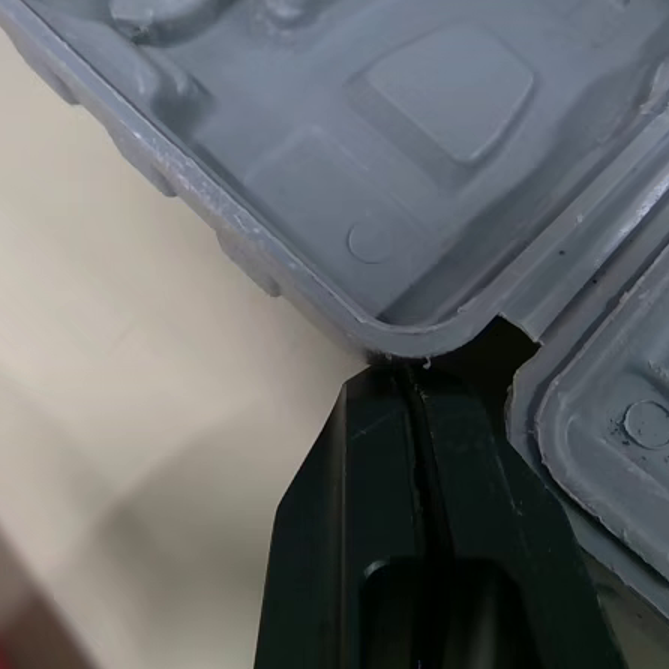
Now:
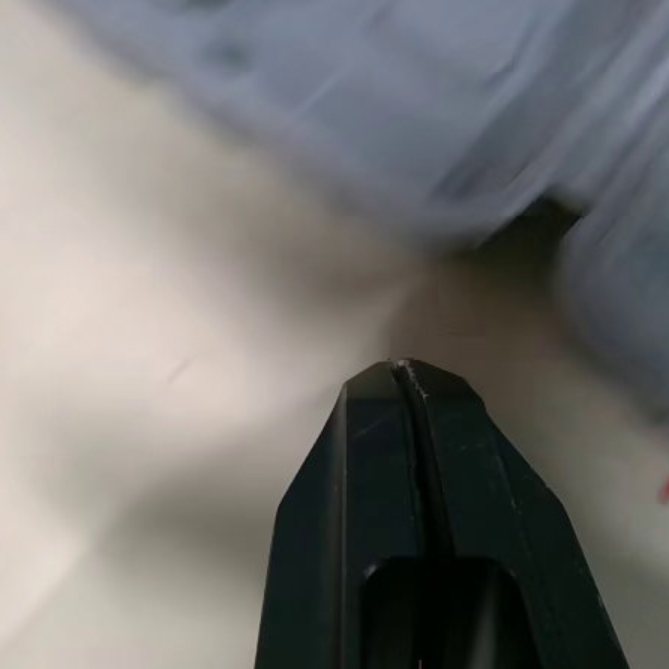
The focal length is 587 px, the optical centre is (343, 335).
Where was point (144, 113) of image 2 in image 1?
hidden
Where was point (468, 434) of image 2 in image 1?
on the gripper
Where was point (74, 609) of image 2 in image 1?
out of view
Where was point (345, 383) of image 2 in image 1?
moved
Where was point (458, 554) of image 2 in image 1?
on the gripper
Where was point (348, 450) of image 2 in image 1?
on the gripper
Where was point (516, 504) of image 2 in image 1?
on the gripper
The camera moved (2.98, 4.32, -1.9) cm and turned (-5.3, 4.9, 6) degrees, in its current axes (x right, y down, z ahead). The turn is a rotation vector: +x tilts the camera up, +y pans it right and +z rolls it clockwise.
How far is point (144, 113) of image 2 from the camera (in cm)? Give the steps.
Match in image 1: hidden, so can't triangulate
Depth ≈ 10.9 cm
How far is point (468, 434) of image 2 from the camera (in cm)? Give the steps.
Match in image 1: it moves with the camera, so can't triangulate
Depth ≈ 7.1 cm
